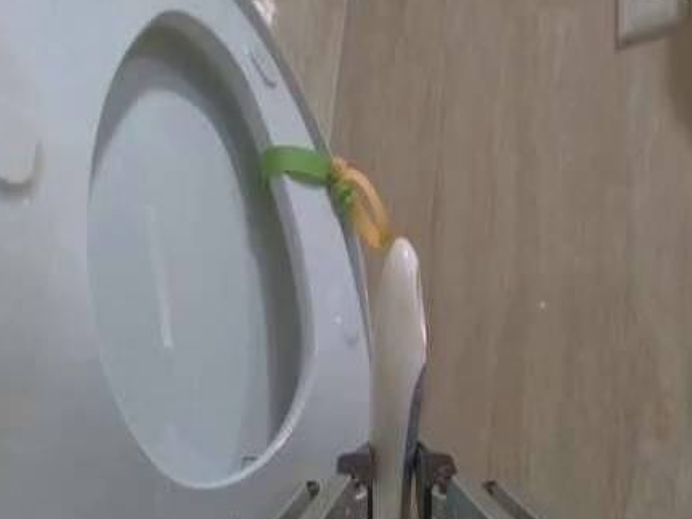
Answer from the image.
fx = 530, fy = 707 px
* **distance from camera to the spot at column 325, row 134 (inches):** 42.9
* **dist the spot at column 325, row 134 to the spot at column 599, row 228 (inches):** 22.4
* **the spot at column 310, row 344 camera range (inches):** 18.5
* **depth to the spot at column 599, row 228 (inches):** 28.3
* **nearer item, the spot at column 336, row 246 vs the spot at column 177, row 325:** spot at column 177, row 325
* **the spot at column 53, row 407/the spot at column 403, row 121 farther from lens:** spot at column 403, row 121
